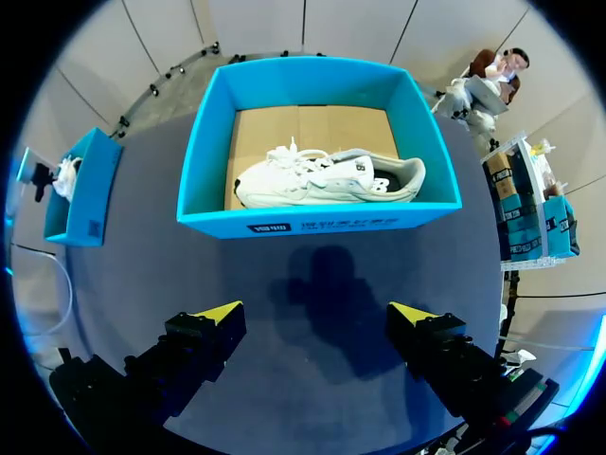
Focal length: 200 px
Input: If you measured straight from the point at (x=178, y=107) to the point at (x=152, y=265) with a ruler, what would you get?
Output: 1821 mm
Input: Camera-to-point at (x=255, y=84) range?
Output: 304 mm
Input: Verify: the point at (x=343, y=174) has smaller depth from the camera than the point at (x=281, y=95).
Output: yep
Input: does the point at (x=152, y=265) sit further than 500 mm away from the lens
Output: nope
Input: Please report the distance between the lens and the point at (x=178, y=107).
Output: 1248 mm
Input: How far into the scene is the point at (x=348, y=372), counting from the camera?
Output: 304 mm
